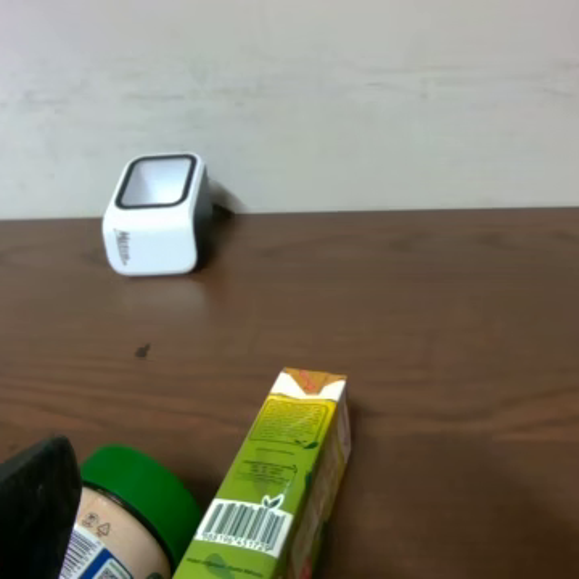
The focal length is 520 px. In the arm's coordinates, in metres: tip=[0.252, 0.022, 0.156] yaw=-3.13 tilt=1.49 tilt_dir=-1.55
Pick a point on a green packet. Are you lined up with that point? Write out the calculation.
Green packet: pixel (267, 513)
Spot straight below the gripper: below the picture
Offset right in the picture ≈ -0.035 m
Offset up in the picture ≈ 0.071 m
Picture right, in the arm's axes = (cos(yaw), sin(yaw)) = (cos(-3.13), sin(-3.13)) = (-1.000, -0.012)
Picture up, in the arm's axes = (-sin(yaw), cos(yaw)) = (0.012, -1.000)
Move = offset right × picture right + offset up × picture up = -0.035 × (-1.000, -0.012) + 0.071 × (0.012, -1.000) = (0.036, -0.071) m
Goal = tip + move = (0.252, 0.022) + (0.036, -0.071) = (0.288, -0.049) m
Length of the move = √(0.036² + (-0.071)²) = 0.080 m
Lined up (within 0.02 m)? 0.080 ≥ 0.02, so no
